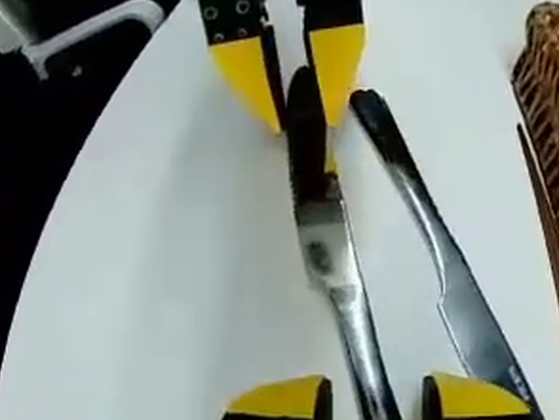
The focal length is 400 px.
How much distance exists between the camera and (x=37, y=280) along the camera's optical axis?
17.1 centimetres

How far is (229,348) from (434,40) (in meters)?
0.231

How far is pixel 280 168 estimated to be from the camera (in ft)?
0.623

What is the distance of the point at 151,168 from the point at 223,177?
0.137 ft

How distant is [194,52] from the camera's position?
0.261 meters

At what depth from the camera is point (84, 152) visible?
0.708 feet

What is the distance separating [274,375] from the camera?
13.6cm

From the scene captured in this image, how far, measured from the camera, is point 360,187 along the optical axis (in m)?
0.178

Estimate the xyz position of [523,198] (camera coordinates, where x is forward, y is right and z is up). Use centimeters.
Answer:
(16.3, 11.3, 0.5)

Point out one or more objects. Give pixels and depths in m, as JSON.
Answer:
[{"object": "white table", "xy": [179, 289], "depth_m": 0.160}, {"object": "chair", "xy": [69, 37], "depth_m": 0.525}]

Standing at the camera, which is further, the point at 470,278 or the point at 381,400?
the point at 470,278

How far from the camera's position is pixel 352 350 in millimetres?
136

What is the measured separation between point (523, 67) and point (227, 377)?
0.222m

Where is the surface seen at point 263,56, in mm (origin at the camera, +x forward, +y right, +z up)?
(142, -8, 56)

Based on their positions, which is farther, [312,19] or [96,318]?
[96,318]

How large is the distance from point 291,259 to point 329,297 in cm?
2.3

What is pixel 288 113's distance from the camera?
0.557 ft

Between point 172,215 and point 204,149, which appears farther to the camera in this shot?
point 204,149
